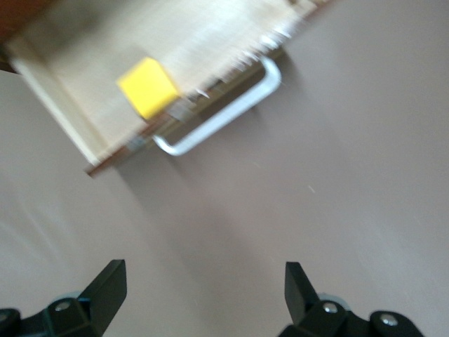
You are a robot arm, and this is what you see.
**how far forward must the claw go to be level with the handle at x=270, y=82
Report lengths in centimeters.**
About 17.2 cm

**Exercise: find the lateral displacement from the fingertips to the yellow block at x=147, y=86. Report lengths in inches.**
3.0 in left

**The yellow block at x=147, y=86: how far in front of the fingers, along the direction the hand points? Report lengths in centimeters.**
About 15.4 cm

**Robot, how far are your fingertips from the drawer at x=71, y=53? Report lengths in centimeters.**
About 33.1 cm

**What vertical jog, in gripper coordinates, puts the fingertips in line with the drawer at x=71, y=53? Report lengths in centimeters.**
18.6 cm up

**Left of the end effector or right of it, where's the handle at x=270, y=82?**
Right

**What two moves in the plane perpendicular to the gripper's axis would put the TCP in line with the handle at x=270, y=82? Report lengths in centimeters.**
6.4 cm right, 14.3 cm up

